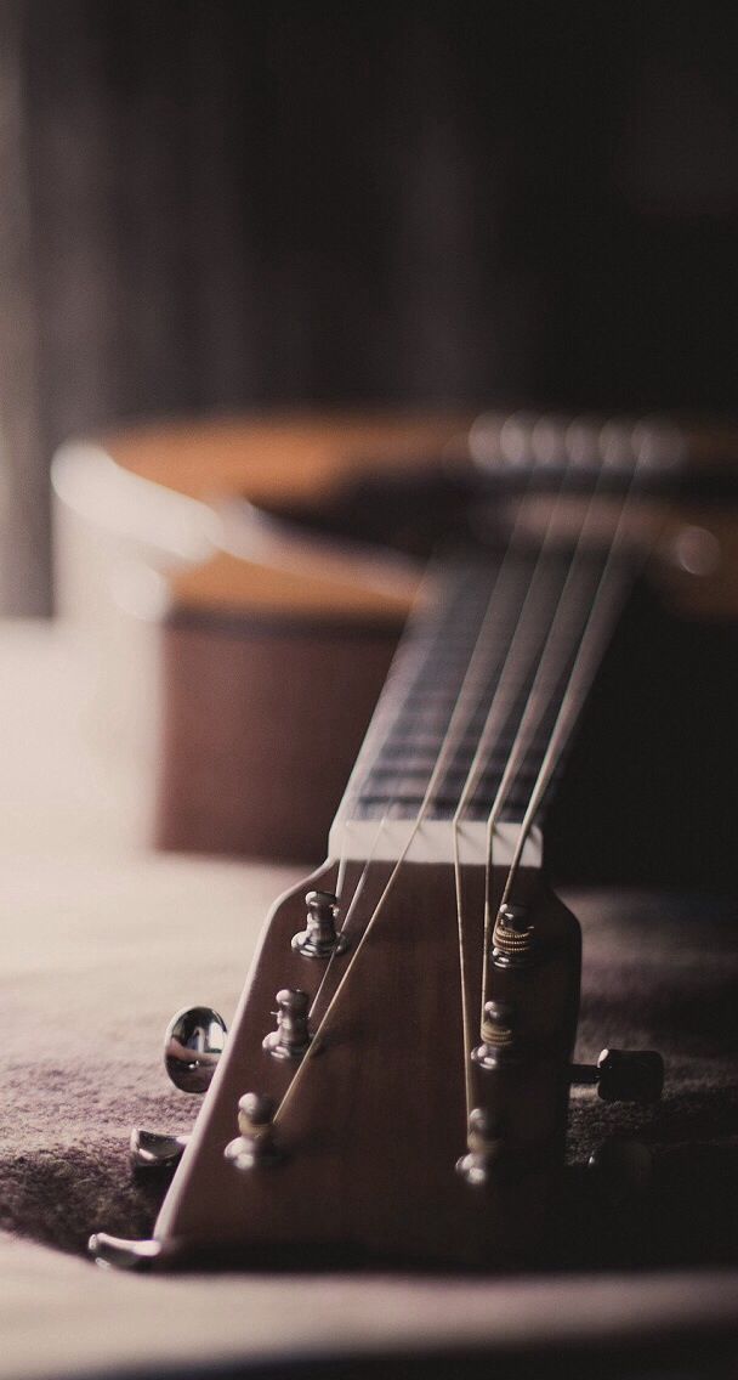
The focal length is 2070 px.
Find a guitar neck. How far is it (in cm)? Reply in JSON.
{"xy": [478, 706], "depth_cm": 72.9}
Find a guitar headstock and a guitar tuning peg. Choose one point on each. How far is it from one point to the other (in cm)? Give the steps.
Guitar headstock: pixel (387, 1082), depth ≈ 48.5 cm
Guitar tuning peg: pixel (623, 1075), depth ≈ 51.5 cm
Gap in the image plane ≈ 5.9 cm
Depth gap = 51.5 - 48.5 = 3.0 cm
Distance = √(gap in the image plane² + depth gap²) = √(5.9² + 3.0²) = 6.6 cm
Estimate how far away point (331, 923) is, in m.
0.53
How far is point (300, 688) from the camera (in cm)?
81.6
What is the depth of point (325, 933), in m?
0.52
